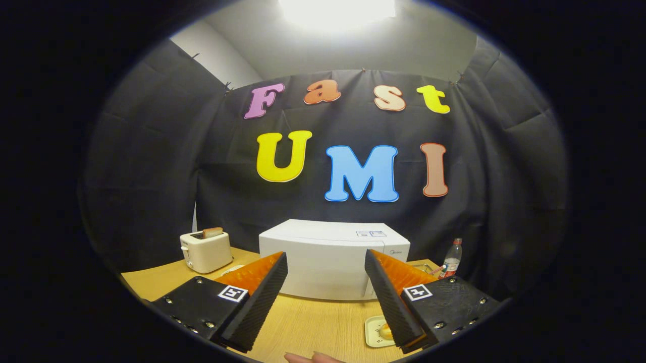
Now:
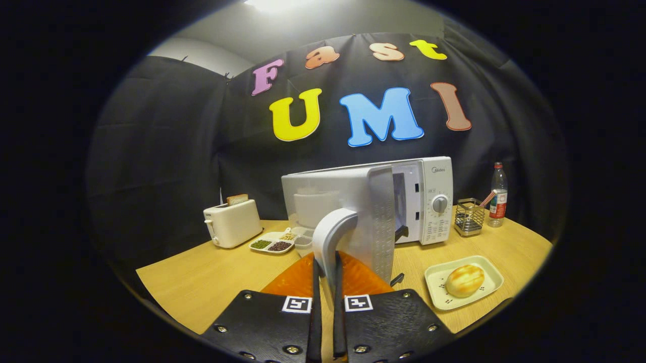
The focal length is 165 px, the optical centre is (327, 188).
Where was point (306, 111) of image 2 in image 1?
[292, 153]
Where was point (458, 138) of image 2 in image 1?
[432, 202]
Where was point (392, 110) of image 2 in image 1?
[374, 170]
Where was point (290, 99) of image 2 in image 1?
[280, 135]
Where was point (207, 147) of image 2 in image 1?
[190, 163]
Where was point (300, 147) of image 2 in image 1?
[279, 189]
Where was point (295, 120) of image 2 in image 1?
[280, 161]
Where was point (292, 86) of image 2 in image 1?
[285, 120]
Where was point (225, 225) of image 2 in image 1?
[200, 255]
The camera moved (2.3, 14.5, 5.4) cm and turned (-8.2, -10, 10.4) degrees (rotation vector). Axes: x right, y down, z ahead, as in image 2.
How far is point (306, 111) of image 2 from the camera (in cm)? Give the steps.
Match in image 1: (292, 153)
Lens distortion: too large to triangulate
Depth by eye: about 73.6 cm
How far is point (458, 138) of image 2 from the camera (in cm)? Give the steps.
Match in image 1: (432, 202)
Lens distortion: too large to triangulate
Depth by eye: about 52.7 cm
